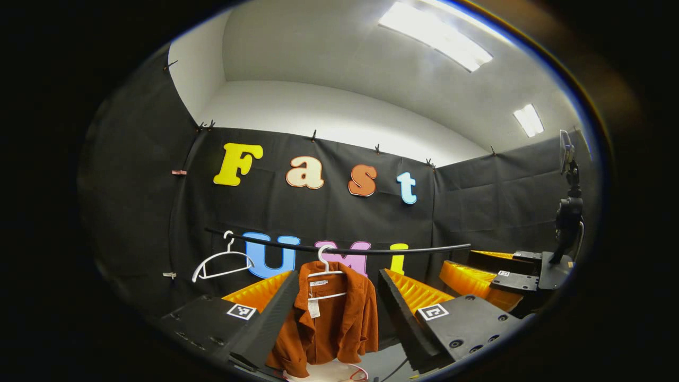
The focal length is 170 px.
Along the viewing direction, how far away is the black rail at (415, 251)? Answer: 0.399 m
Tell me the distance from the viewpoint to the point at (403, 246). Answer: 1.024 m
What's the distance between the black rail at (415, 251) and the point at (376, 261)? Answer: 0.647 m
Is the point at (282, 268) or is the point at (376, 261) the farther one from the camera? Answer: The point at (376, 261)
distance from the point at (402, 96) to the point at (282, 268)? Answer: 2.593 m
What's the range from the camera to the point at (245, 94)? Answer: 1.594 m
